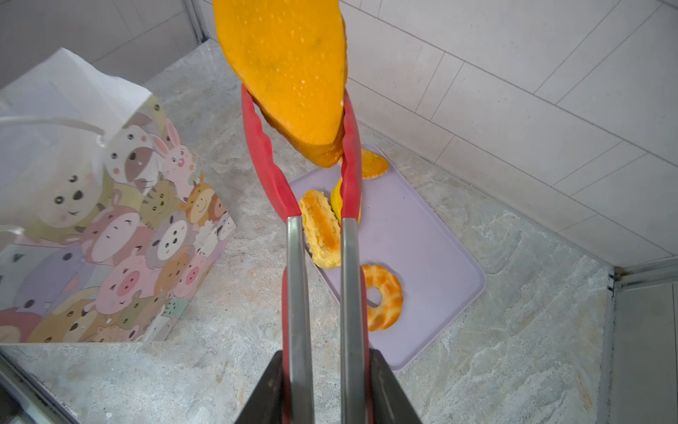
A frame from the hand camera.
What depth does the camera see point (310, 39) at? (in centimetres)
10.4
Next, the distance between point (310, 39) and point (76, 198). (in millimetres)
205
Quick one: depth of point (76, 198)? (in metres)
0.181
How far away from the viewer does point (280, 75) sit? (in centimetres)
10.6
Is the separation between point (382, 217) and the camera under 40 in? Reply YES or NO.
YES
